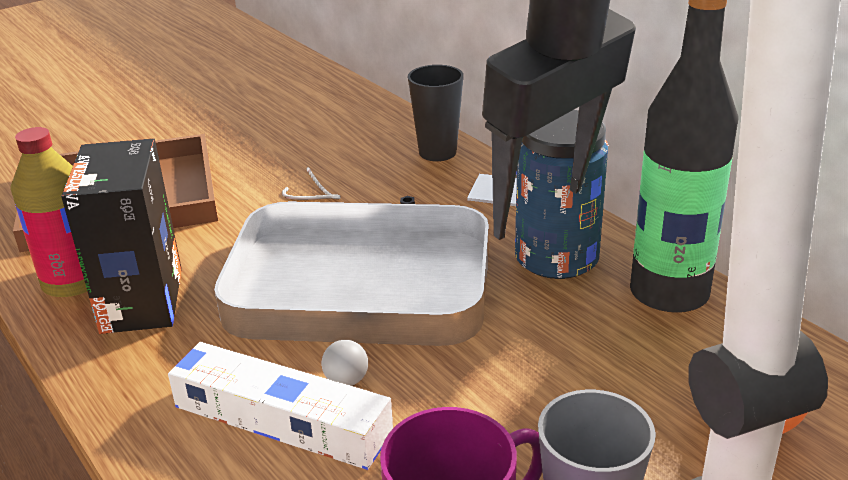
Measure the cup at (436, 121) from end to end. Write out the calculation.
True span ≈ 11.4 cm
Edges: (436, 65), (436, 160)
Span in pixels = 160 - 65 = 95 px
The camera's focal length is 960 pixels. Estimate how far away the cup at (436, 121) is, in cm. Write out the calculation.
Depth = focal length × true span / span in pixels = 960 × 11.4 / 95 = 115.2 cm
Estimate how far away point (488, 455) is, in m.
0.667
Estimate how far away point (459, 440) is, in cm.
67.3
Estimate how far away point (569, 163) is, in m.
0.874
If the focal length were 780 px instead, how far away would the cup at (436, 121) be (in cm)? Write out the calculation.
Depth = focal length × true span / span in pixels = 780 × 11.4 / 95 = 93.6 cm
